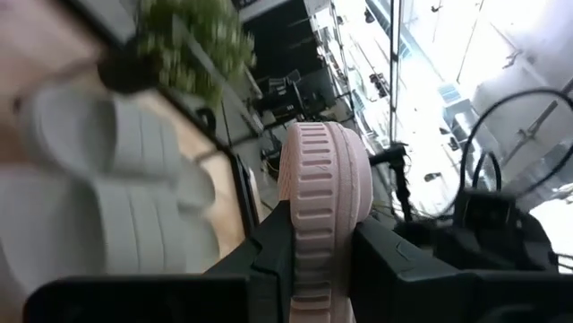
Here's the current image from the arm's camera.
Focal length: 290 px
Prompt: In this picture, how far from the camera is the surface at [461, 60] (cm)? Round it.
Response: Maybe 356 centimetres.

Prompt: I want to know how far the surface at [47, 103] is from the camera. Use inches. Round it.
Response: The depth is 9 inches.

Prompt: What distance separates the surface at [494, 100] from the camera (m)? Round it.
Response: Estimated at 3.24 metres.

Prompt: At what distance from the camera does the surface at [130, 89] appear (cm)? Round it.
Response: 43 centimetres or so.

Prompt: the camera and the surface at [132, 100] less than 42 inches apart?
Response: yep

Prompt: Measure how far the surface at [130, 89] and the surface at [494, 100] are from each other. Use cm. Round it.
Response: ~384 centimetres

